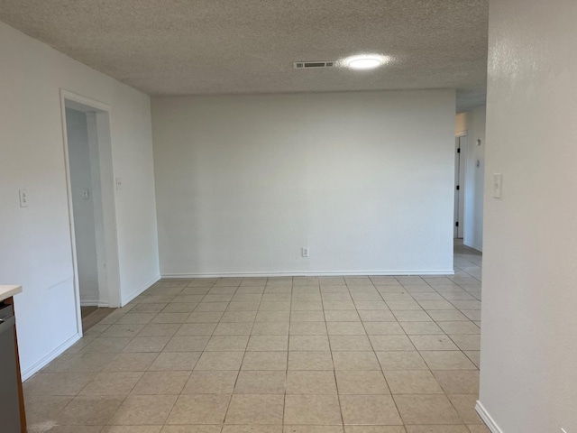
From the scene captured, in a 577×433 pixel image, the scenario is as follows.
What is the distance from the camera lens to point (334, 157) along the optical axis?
4.73 m

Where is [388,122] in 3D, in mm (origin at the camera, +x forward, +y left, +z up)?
(4660, -1262, 1193)

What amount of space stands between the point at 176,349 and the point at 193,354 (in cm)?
17

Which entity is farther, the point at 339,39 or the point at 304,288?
the point at 304,288

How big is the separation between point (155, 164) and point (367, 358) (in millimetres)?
3588

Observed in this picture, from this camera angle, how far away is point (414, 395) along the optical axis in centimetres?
221

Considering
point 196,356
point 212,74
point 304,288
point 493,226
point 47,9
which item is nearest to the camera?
point 493,226

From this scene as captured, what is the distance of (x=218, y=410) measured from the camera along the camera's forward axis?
2100 mm

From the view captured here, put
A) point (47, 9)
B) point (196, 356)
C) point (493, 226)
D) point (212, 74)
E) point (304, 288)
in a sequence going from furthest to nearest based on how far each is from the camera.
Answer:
point (304, 288), point (212, 74), point (196, 356), point (47, 9), point (493, 226)

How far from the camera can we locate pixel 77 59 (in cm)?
313

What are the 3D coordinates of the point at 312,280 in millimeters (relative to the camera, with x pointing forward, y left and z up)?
(4676, -304, -819)

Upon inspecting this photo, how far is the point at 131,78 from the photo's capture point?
3.83m

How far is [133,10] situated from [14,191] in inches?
55.1

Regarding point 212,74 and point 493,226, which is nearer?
point 493,226

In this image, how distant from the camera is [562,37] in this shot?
4.31ft

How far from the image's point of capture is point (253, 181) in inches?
189

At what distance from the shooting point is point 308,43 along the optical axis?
2.88 m

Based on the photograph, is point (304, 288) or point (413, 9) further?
point (304, 288)

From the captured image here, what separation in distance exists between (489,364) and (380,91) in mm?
3583

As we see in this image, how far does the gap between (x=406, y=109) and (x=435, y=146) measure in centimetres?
60

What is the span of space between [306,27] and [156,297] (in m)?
3.22

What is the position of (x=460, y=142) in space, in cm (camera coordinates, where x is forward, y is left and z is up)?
(705, -329, 141)

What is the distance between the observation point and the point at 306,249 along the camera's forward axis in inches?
191
